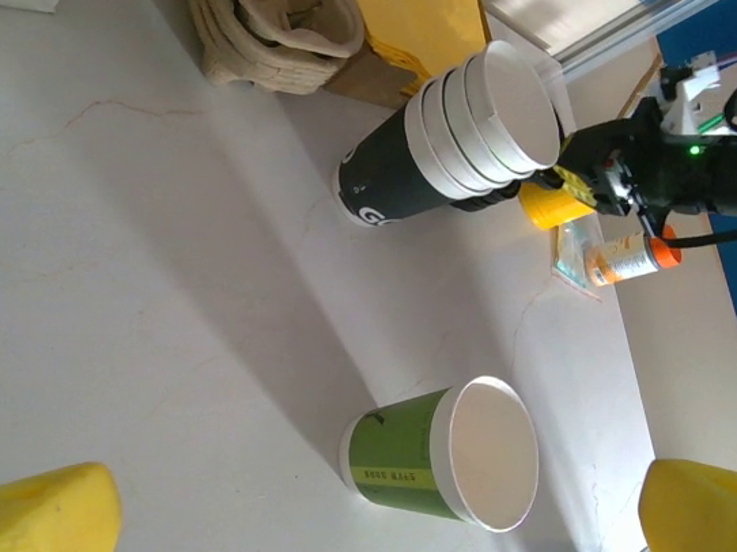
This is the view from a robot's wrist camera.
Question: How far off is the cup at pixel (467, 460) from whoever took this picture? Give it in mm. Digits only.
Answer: 364

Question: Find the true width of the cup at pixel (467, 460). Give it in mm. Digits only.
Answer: 77

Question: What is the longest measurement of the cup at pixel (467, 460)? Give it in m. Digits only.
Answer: 0.121

